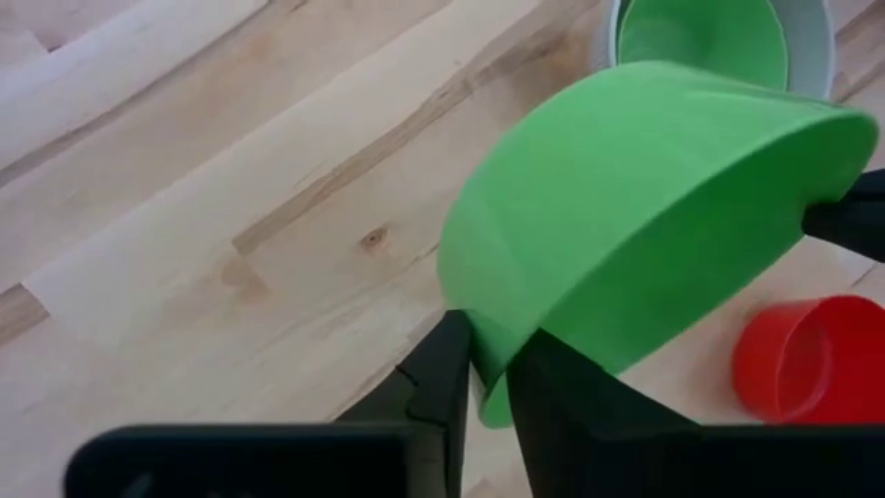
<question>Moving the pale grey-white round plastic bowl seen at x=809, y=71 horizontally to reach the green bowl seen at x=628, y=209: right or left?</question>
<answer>Left</answer>
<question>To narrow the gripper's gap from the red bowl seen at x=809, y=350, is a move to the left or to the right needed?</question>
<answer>Right</answer>
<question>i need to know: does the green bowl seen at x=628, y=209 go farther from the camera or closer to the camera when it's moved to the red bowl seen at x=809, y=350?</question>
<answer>Farther</answer>
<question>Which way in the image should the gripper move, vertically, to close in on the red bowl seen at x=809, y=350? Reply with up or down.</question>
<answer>Down</answer>
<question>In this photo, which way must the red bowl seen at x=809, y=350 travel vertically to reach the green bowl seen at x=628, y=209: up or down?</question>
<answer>Up</answer>
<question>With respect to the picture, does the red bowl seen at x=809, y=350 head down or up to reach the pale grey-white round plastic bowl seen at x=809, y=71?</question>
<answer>Up</answer>
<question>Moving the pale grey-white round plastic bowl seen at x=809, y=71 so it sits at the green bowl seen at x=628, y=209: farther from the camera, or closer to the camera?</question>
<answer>Closer</answer>
